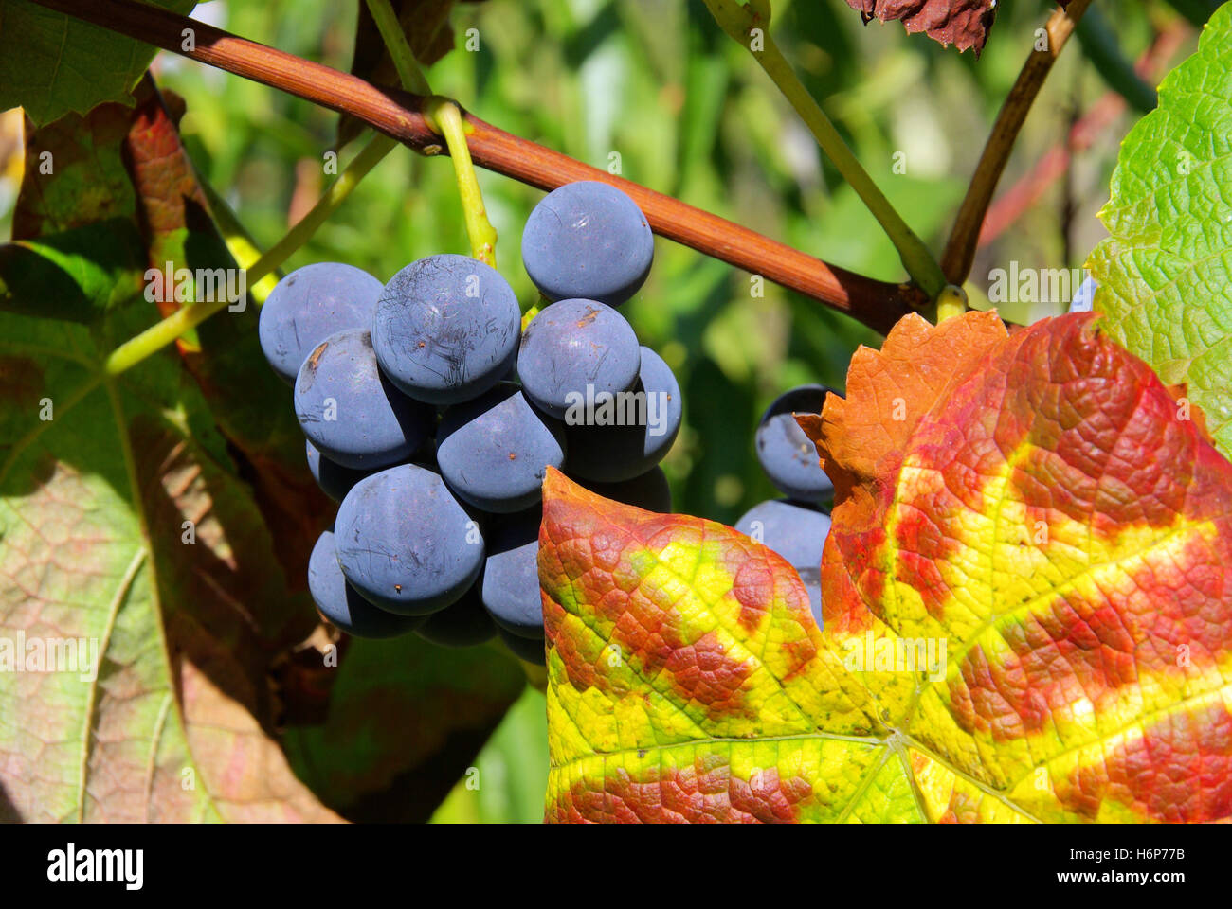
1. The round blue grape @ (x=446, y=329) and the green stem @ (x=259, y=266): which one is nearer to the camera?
the round blue grape
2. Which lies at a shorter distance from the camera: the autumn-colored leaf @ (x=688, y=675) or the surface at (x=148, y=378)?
the autumn-colored leaf @ (x=688, y=675)
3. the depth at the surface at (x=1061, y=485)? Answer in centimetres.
15.7 cm
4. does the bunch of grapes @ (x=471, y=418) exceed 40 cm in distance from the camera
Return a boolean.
false
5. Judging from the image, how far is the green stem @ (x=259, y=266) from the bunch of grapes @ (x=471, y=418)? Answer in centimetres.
4.1 cm
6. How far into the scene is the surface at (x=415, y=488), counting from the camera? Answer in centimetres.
18.0 cm
